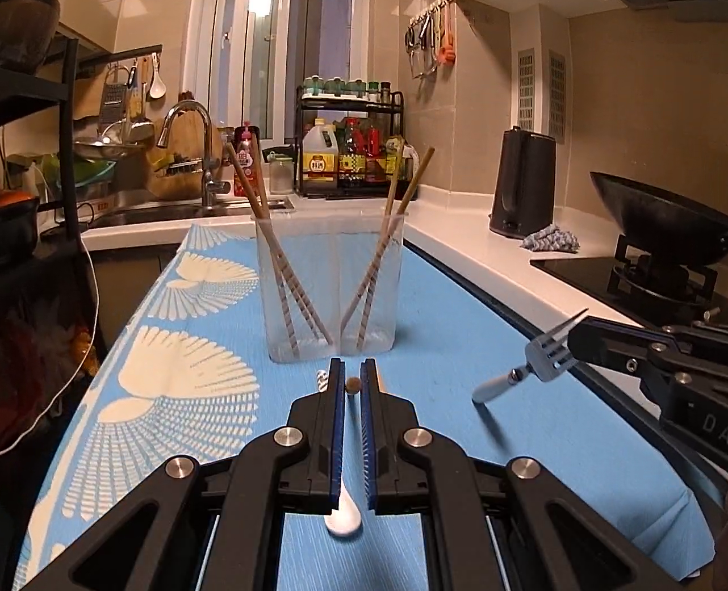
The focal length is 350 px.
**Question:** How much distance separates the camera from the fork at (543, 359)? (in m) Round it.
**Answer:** 0.16 meters

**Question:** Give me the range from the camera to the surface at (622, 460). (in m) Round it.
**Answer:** 0.22 meters

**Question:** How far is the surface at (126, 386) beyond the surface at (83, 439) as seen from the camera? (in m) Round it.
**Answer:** 0.07 meters

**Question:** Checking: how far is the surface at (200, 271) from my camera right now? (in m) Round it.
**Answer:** 0.57 meters

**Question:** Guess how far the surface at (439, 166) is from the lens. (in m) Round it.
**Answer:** 1.04 meters

